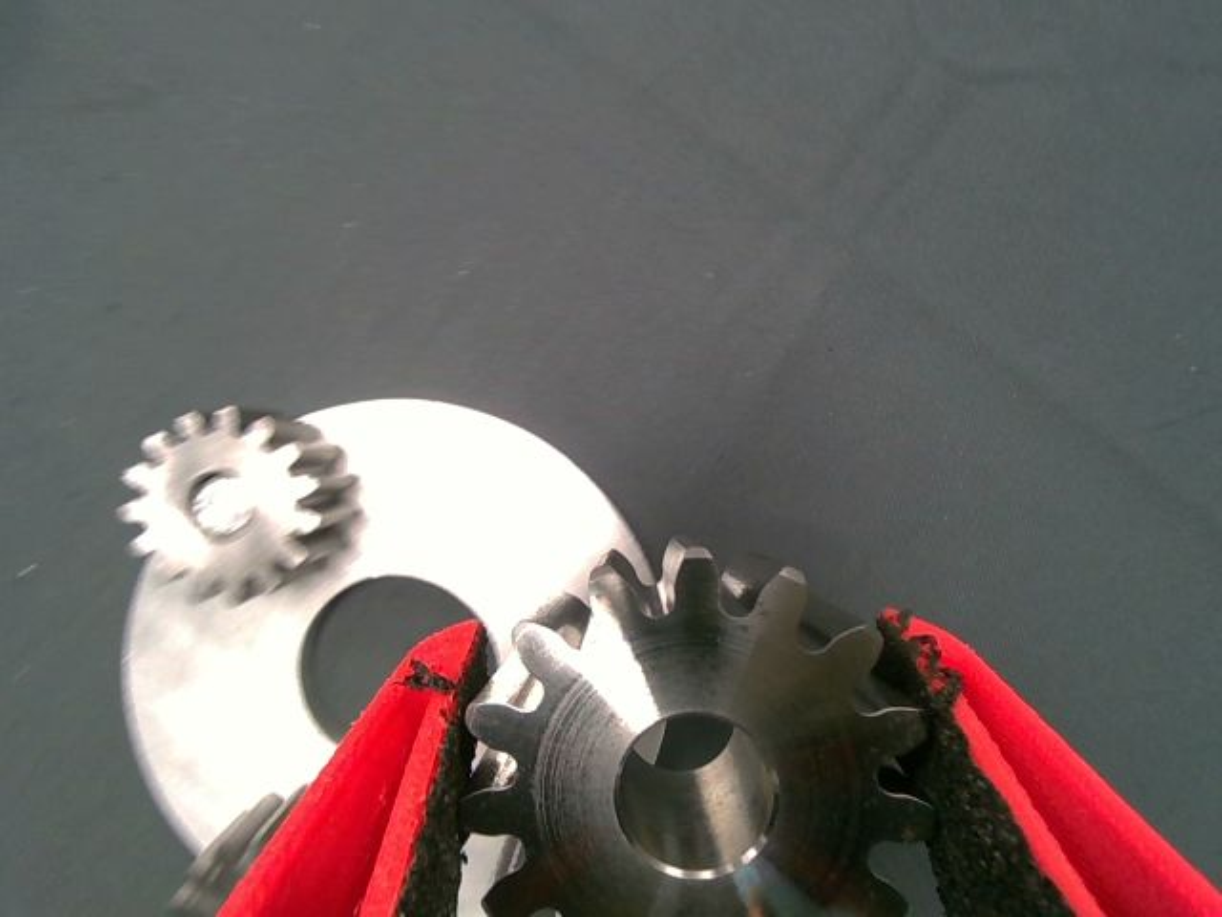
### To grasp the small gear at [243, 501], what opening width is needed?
Roughly 4.6 cm

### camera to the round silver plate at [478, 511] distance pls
Roughly 18.3 cm

